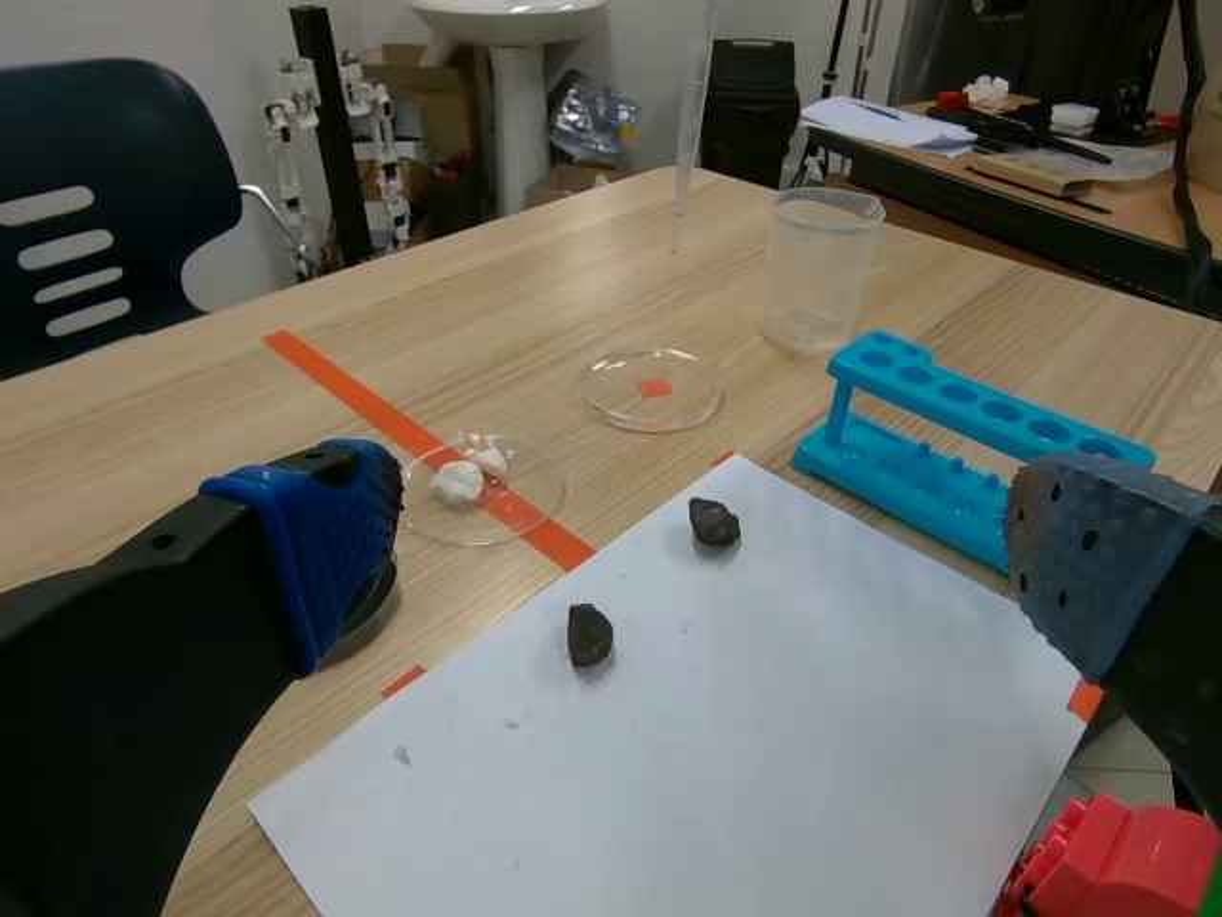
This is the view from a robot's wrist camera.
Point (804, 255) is 71 millimeters above the table.
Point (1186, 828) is 50 millimeters above the table.
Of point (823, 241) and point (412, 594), point (412, 594) is lower.
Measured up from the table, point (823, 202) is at 84 millimeters.
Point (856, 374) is 71 millimeters above the table.
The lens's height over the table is 267 millimeters.
